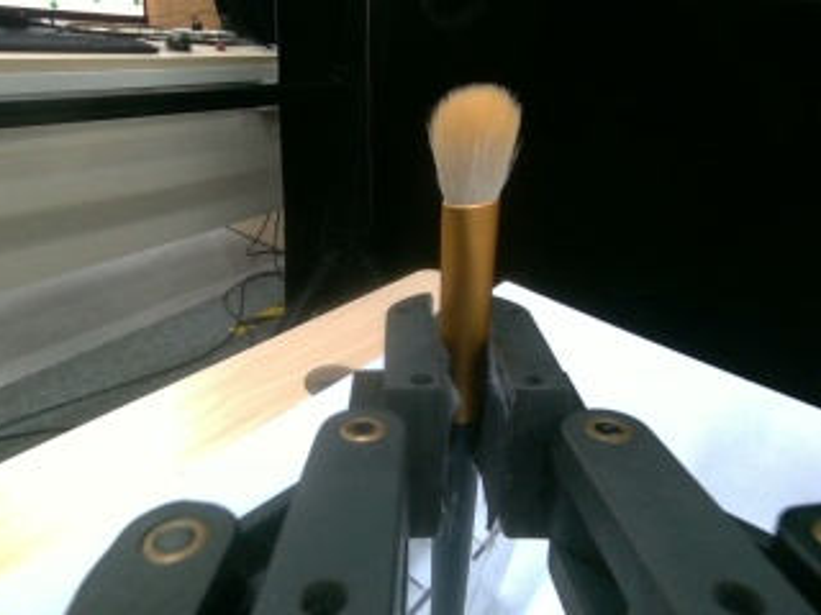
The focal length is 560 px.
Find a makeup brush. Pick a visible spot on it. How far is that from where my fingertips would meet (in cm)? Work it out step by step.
Where the fingertips would meet: pixel (448, 344), depth ≈ 11.4 cm
Makeup brush: pixel (478, 111), depth ≈ 7.9 cm
Ahead = object depth - fingertip depth = 7.9 - 11.4 = -3.5 cm
Right of the fingertips ≈ 0.1 cm
Down from the fingertips ≈ -3.5 cm
Distance = √(ahead² + right² + down²) = √((-3.5)² + 0.1² + (-3.5)²) = 5.0 cm
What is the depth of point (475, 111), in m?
0.079
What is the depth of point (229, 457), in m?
0.349
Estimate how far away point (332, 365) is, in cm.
48.1
